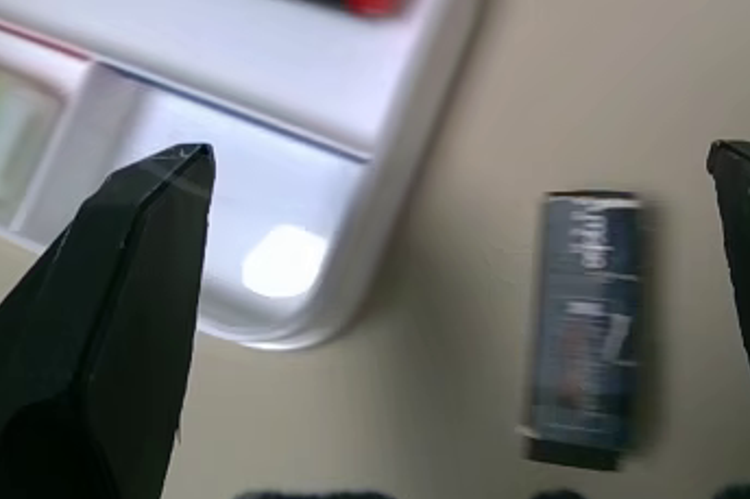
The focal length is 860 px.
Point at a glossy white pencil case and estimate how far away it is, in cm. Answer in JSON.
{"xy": [432, 72], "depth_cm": 15.8}
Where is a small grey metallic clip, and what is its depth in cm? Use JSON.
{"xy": [591, 325], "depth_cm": 13.4}
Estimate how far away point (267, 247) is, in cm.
15.8
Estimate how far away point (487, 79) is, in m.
0.16
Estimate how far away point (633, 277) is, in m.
0.14
